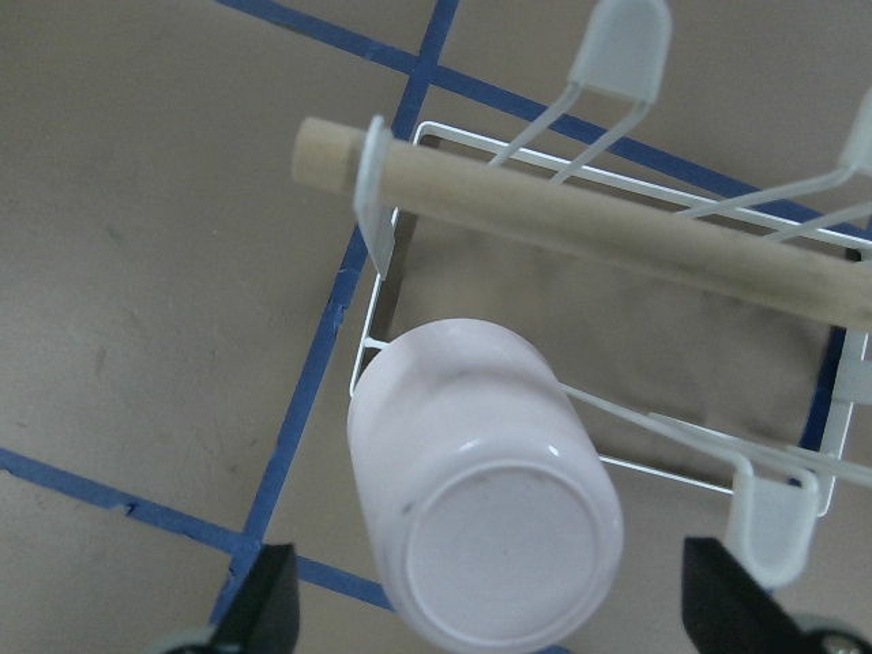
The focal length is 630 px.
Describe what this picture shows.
Seen from above, a glossy pale pink cup sits bottom-up on a white wire rack with a wooden rod, over a brownish surface marked with blue tape, with black gripper fingers at the lower edge.
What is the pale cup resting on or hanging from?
The pale cup is upside down on the white wire rack.
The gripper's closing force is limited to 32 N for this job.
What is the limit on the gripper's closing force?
32 N
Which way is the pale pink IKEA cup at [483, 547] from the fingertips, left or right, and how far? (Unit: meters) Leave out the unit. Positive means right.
-0.002
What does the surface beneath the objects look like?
It is a plain brownish-grey surface marked with crossing lines of blue tape.
